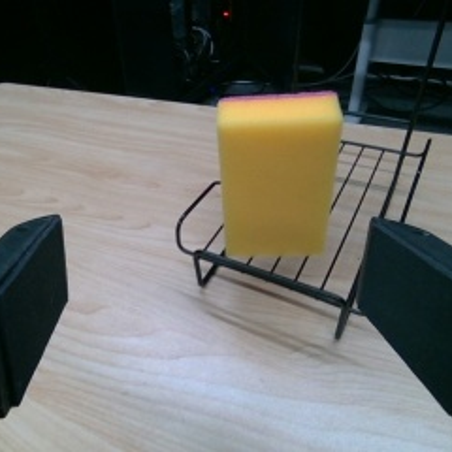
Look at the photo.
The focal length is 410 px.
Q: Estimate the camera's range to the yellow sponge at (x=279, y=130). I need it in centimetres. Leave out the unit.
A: 22.8
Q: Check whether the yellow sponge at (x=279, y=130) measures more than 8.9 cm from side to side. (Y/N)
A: N
